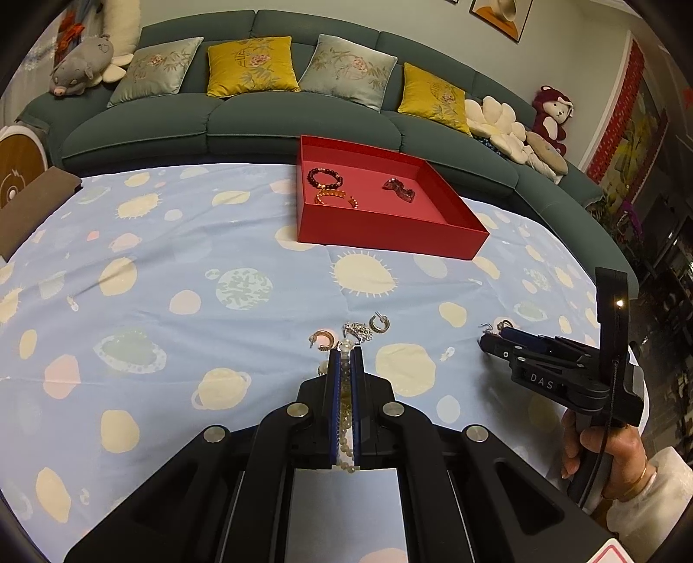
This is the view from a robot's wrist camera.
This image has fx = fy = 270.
Operator: Q: distance between the spot at pixel <448, 124> and the spot at pixel <227, 273>? I need it in cm. Digits only.
Robot: 137.7
Operator: Q: distance between the spot at pixel <225, 179> and the spot at pixel <422, 92>? I need it in cm. Digits only.
Robot: 126.4
Operator: Q: distance between the spot at pixel <481, 467> and the spot at pixel <483, 85>? I need it in cm. Digits only.
Robot: 207.6
